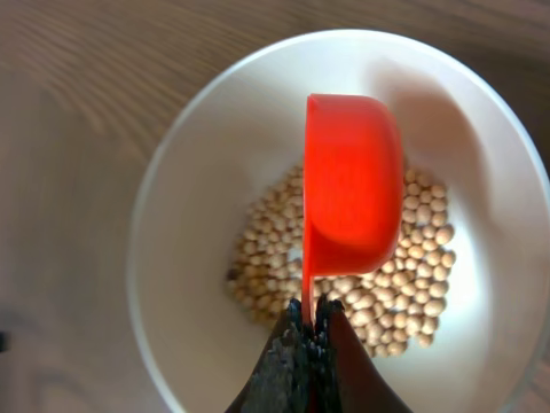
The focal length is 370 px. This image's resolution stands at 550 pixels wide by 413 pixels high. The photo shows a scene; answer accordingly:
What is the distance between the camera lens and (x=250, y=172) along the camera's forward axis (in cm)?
20.9

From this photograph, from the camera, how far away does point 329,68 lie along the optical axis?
0.160m

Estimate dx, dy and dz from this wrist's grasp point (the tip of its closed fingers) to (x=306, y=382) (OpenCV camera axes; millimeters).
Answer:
(-1, -3, -29)

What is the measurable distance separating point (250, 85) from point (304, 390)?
5.53 inches

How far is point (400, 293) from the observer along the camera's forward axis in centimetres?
17.0

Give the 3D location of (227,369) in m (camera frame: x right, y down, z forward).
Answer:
(-0.021, 0.074, 0.171)

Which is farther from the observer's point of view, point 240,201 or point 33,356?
point 33,356

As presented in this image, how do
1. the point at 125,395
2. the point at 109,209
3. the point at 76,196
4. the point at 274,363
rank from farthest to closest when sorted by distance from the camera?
1. the point at 76,196
2. the point at 109,209
3. the point at 125,395
4. the point at 274,363

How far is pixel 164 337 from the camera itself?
16.5cm

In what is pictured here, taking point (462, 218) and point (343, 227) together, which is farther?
point (462, 218)

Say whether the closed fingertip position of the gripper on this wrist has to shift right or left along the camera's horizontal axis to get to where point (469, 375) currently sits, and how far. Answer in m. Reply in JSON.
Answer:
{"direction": "right", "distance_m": 0.060}

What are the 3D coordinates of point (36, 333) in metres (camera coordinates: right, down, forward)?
(-0.221, 0.117, 0.360)

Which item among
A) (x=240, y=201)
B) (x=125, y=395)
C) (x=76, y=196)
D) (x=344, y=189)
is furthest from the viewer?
(x=76, y=196)

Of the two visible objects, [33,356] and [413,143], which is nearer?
[413,143]

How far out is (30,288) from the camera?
0.377m

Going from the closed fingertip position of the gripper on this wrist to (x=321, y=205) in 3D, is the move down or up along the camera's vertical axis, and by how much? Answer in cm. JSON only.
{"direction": "up", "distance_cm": 3.4}

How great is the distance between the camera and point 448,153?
15.7 cm

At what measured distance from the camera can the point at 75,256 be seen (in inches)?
13.96

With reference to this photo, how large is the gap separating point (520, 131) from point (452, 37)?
0.498 ft

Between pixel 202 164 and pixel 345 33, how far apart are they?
0.303 feet

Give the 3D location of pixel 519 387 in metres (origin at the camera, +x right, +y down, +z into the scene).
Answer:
(0.066, 0.049, 0.095)

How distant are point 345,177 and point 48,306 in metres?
0.363

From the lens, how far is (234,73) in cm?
16.7

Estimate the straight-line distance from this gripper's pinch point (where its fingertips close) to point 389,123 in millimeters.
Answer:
64

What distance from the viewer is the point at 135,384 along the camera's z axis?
11.49 inches

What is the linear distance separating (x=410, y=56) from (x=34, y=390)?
40.2 cm

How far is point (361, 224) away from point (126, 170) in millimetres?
296
